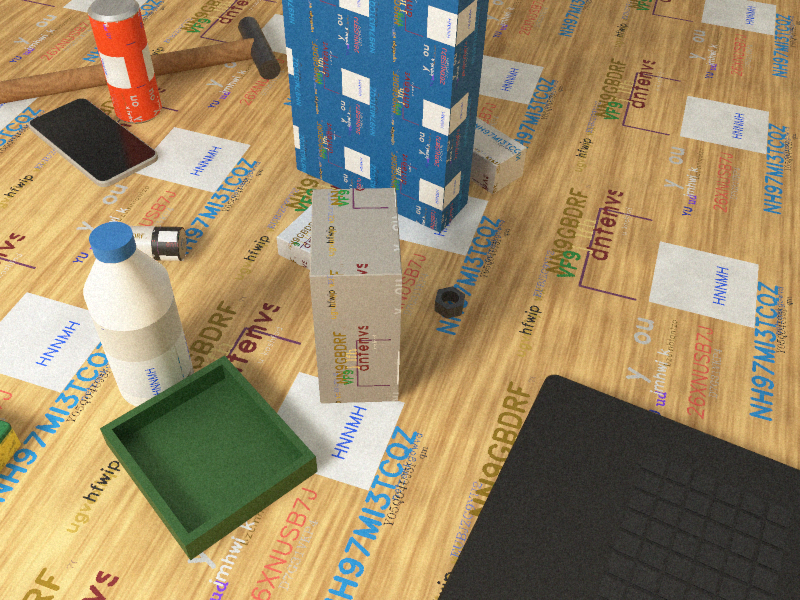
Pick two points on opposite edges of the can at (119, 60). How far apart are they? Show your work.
Actual span ≈ 5.2 cm
Opposite edges: (102, 65), (149, 54)
Span in pixels = √((149 - 102)² + (65 - 54)²) = 48 px
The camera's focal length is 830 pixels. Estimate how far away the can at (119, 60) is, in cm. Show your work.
Distance from the camera = focal length · actual span / span in pixels = 830 · 5.2 / 48 = 89.9 cm
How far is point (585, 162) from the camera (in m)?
0.927
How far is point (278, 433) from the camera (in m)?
0.663
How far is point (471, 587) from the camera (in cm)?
58.1
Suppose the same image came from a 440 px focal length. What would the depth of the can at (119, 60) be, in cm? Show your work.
Distance from the camera = focal length · actual span / span in pixels = 440 · 5.2 / 48 = 47.7 cm
